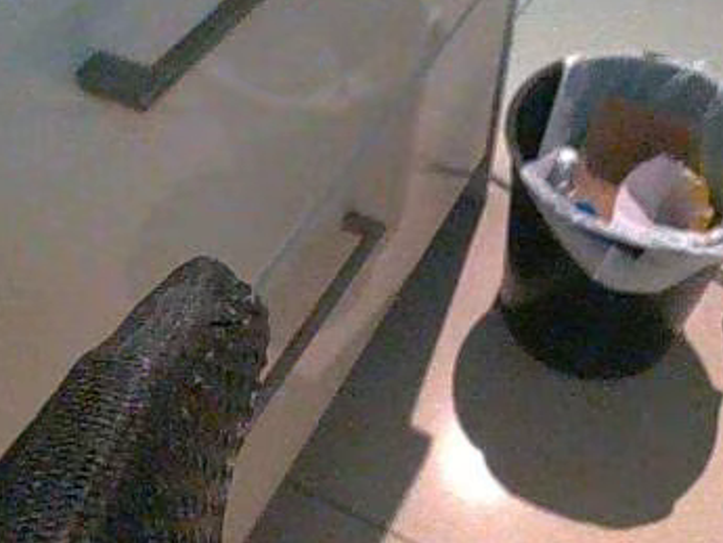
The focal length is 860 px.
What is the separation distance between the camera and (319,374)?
28.64 inches

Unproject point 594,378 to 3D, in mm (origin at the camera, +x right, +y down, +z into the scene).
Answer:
(243, 112, 883)

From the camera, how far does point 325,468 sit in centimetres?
84.8

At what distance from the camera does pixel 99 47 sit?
0.300 metres

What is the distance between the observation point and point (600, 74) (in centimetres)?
80.8

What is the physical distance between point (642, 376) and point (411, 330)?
249mm

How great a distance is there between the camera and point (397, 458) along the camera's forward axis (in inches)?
33.46

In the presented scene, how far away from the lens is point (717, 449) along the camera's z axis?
0.837 meters

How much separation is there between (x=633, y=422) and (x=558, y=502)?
11.8 cm

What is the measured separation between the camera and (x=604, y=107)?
0.822 meters

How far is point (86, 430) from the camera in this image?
7.1 centimetres

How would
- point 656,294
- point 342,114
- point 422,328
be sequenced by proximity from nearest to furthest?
1. point 342,114
2. point 656,294
3. point 422,328

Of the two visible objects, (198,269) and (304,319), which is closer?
(198,269)

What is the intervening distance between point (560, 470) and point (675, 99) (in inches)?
14.93

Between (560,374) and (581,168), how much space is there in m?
0.217

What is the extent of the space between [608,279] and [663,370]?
0.212 meters

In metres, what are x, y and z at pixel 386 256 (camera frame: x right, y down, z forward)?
(0.023, -0.013, 0.774)

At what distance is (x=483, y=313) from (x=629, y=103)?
0.894 feet

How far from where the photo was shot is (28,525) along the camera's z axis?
6.4cm

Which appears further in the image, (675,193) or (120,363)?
(675,193)

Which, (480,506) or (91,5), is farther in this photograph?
(480,506)

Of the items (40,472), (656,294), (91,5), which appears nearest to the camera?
(40,472)

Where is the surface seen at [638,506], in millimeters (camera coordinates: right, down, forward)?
(266, 226, 812)
